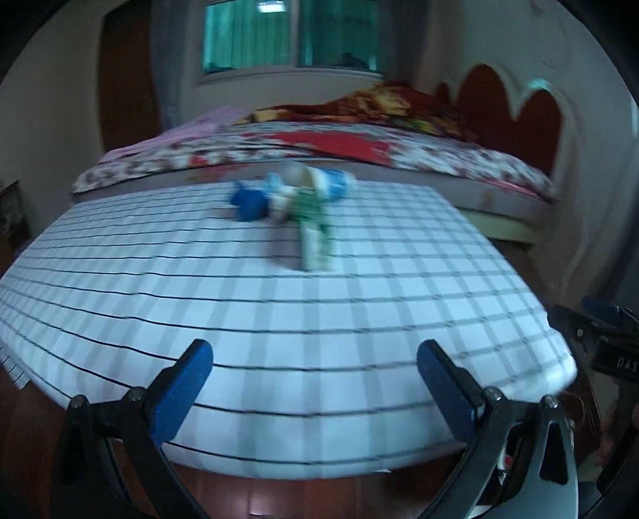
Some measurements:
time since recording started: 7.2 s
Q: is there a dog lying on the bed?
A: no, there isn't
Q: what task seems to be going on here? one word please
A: tidying
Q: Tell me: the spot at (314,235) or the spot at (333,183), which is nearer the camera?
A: the spot at (314,235)
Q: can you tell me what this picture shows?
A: a two-fingered gripper faces a white checked surface with a few small blue, green and white items on it, with a bed and a window behind.
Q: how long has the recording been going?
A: 7.2 s
